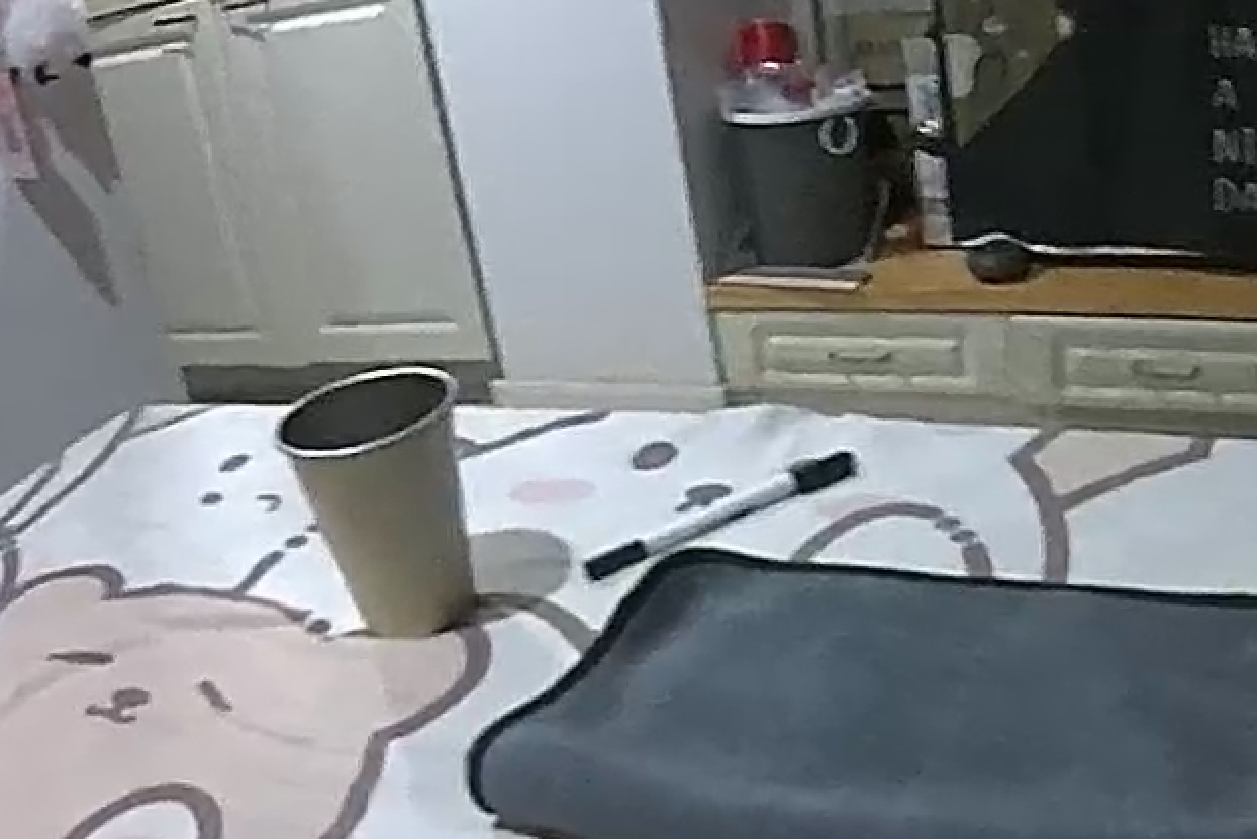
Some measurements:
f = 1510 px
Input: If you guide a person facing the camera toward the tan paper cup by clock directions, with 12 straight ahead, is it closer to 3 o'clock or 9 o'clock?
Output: 3 o'clock
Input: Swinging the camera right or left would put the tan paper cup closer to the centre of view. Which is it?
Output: left
